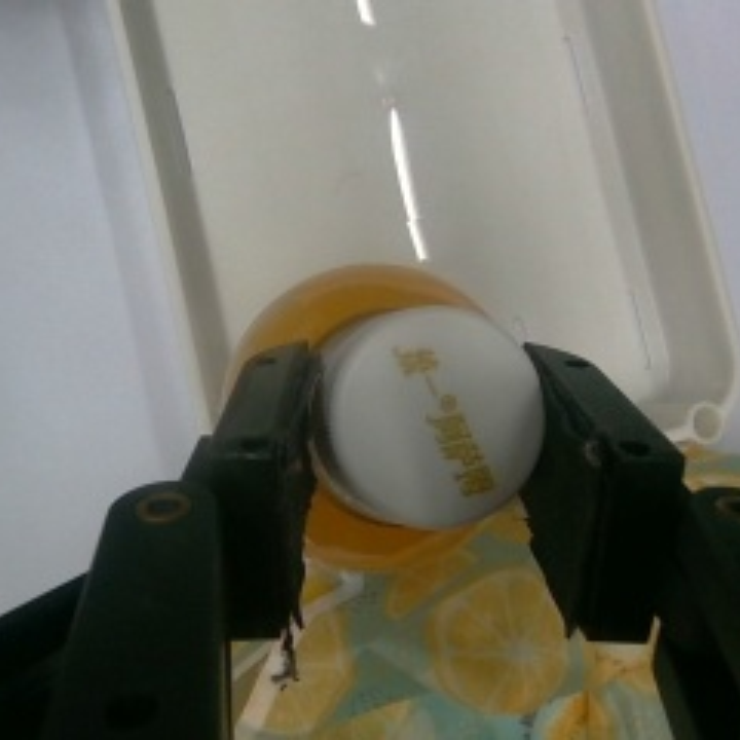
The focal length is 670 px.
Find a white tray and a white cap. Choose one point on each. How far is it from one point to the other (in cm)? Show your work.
White tray: pixel (306, 100), depth ≈ 26.7 cm
White cap: pixel (427, 439), depth ≈ 9.0 cm
Difference in the image plane ≈ 12.0 cm
Depth difference = 26.7 − 9.0 = 17.7 cm
Total distance = √(difference in the image plane² + depth difference²) = √(12.0² + 17.7²) = 21.4 cm
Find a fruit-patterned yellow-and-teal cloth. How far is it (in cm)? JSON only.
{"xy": [436, 655], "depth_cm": 18.8}
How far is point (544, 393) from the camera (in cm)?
9.3
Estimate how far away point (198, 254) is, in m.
0.26
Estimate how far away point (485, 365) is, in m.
0.09
